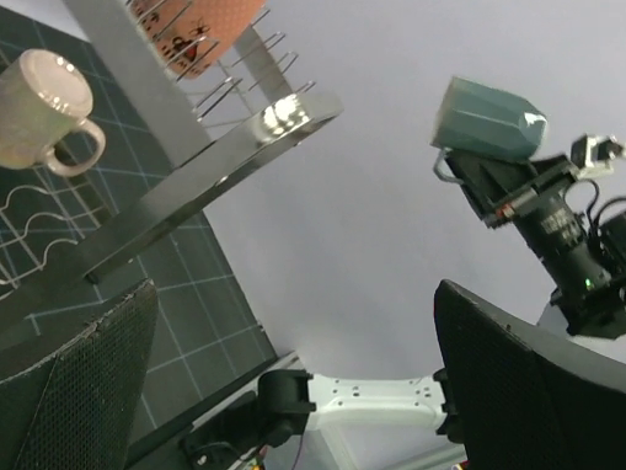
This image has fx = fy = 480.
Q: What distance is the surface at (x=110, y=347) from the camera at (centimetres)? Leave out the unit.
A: 11.1
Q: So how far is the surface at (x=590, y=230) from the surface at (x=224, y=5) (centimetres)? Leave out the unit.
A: 42.6
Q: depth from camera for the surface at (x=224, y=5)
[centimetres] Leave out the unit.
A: 32.3
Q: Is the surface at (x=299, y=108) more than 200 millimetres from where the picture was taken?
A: yes
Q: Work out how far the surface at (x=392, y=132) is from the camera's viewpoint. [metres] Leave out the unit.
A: 0.911
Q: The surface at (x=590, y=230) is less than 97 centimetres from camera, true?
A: yes
